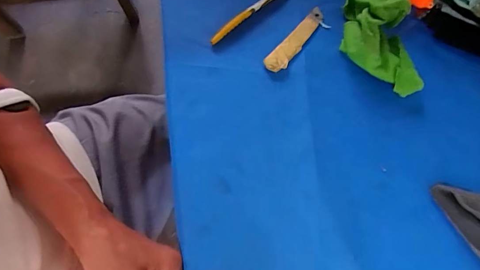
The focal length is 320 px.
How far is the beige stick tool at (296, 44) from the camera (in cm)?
39.7
